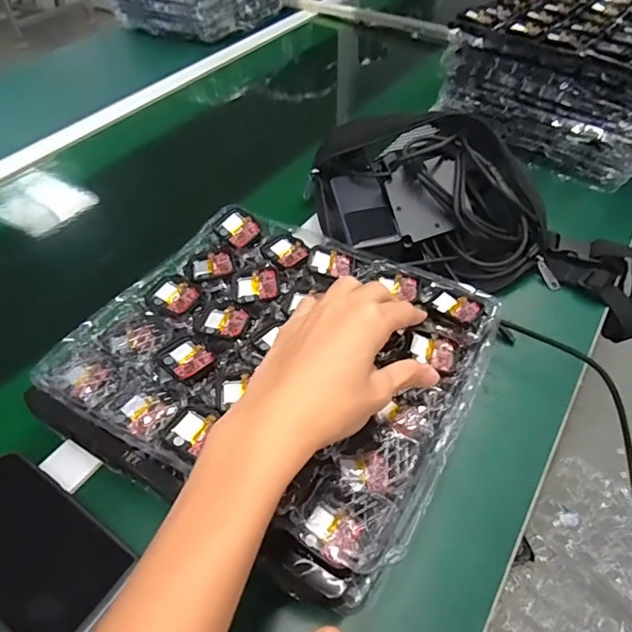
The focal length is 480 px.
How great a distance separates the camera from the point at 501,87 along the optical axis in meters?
0.662

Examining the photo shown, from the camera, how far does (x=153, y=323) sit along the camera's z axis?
1.388 ft

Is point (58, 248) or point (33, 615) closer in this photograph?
point (33, 615)

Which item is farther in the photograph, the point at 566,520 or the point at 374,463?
the point at 566,520

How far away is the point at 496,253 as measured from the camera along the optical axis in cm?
53.1

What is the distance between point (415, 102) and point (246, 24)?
44.2 cm

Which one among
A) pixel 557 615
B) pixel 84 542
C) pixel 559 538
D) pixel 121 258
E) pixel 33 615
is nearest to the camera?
pixel 33 615

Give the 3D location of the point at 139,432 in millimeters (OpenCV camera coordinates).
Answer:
(-125, 84, 340)

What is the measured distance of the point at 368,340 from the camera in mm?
288

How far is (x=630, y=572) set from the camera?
91.5 cm

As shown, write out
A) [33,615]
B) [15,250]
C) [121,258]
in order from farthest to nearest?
[121,258], [15,250], [33,615]

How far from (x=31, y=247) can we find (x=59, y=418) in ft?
5.052

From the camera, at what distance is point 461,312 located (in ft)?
1.326

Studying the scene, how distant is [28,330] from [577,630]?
1630 millimetres

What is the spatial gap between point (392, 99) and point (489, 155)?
0.860m

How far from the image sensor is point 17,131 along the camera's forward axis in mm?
2239

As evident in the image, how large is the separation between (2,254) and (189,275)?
55.18 inches

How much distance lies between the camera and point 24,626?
29.1 centimetres

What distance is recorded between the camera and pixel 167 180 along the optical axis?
5.320 feet

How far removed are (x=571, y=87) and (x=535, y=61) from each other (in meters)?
0.058

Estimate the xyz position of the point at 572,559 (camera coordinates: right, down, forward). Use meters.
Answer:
(0.534, 0.510, 0.951)

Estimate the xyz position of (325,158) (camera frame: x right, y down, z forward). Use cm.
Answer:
(1.2, -18.1, 57.7)

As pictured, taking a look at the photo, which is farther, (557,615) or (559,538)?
(559,538)
